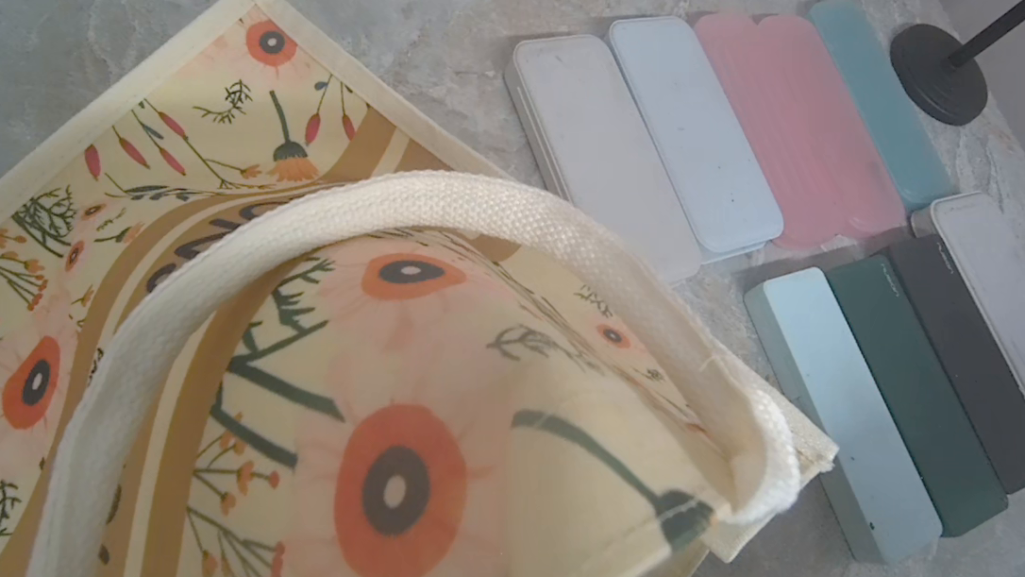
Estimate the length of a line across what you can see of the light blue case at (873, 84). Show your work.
Real span ≈ 22.1 cm
Endpoints: (831, 1), (932, 201)
Span in the image = √((932 - 831)² + (201 - 1)²) = 224 px
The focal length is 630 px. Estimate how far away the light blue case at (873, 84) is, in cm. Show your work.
Depth = focal length × real span / span in the image = 630 × 22.1 / 224 = 62.2 cm
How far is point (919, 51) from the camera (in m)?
0.680
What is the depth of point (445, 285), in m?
0.146
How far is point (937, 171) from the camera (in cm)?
61.8
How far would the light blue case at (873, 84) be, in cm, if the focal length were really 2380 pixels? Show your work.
Depth = focal length × real span / span in the image = 2380 × 22.1 / 224 = 234.8 cm
